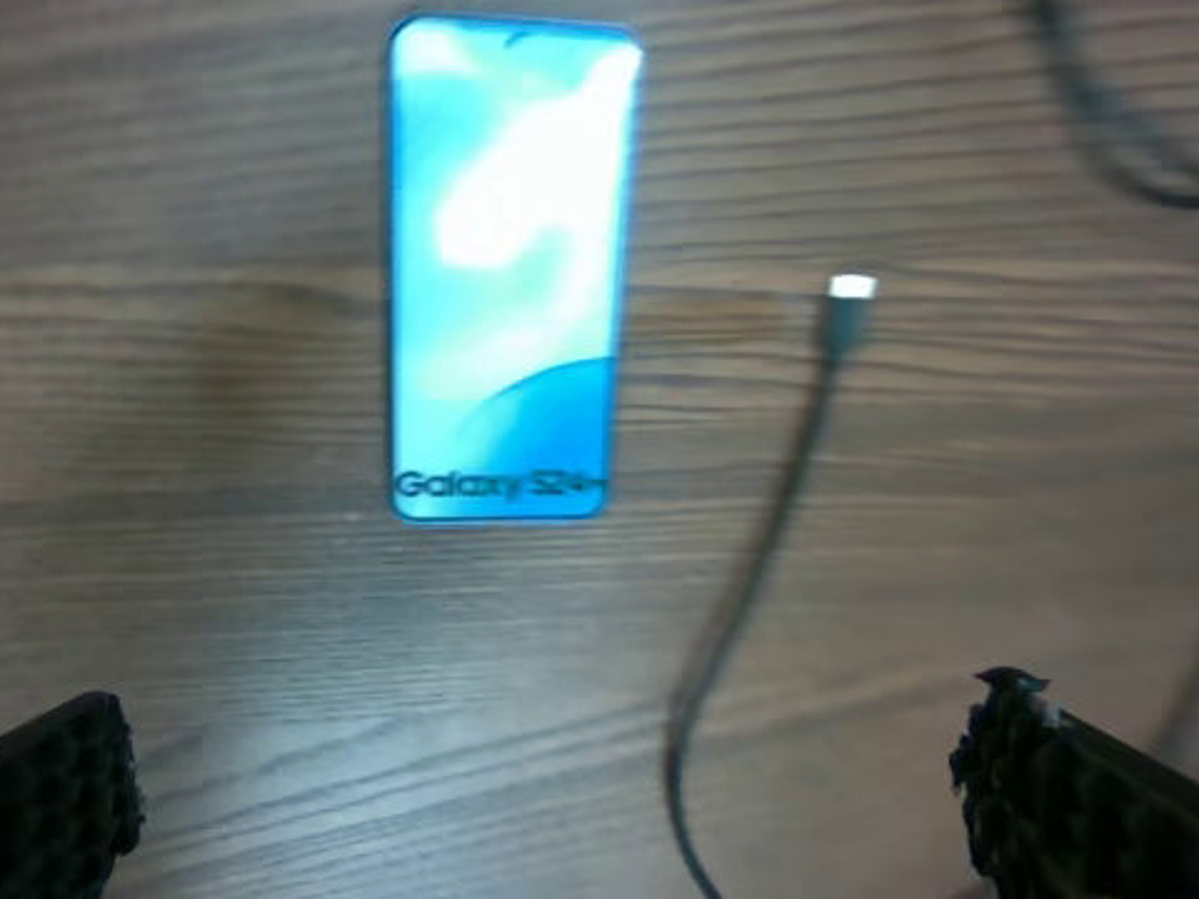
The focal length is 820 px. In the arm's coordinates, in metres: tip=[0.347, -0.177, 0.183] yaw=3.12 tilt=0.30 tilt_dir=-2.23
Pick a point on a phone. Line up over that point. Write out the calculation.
Phone: pixel (513, 88)
Going straight down, the gripper lands at: (423, 435)
Offset right in the image ≈ 0.029 m
Offset up in the image ≈ 0.108 m
Image right, in the arm's axes = (cos(yaw), sin(yaw)) = (cos(3.12), sin(3.12)) = (-1.000, 0.022)
Image up, in the arm's axes = (-sin(yaw), cos(yaw)) = (-0.022, -1.000)
Move = offset right × image right + offset up × image up = 0.029 × (-1.000, 0.022) + 0.108 × (-0.022, -1.000) = (-0.031, -0.107) m
Goal = tip + move = (0.347, -0.177) + (-0.031, -0.107) = (0.316, -0.284) m
Length of the move = √((-0.031)² + (-0.107)²) = 0.111 m
Lined up before moving (within 0.02 m)? 0.111 ≥ 0.02, so no
